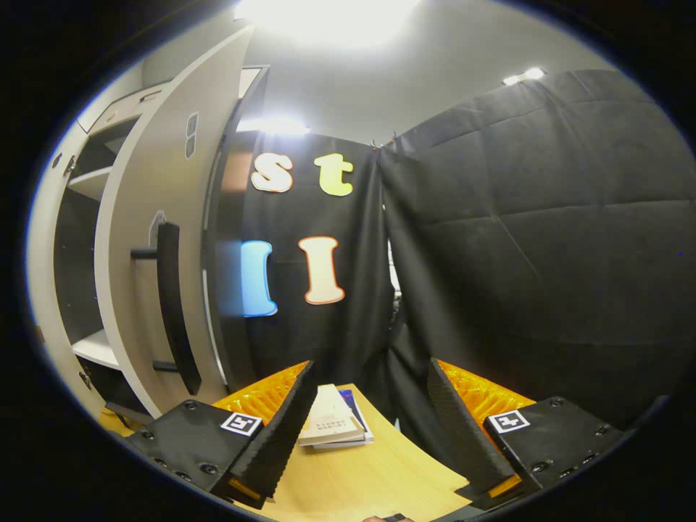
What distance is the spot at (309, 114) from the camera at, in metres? about 1.374 metres
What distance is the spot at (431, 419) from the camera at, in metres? about 0.700 metres
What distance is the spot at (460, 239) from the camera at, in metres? about 0.669 metres
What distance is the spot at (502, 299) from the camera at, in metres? about 0.522 metres
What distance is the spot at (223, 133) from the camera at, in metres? about 0.302 metres
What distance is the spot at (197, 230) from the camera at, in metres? about 0.291 metres
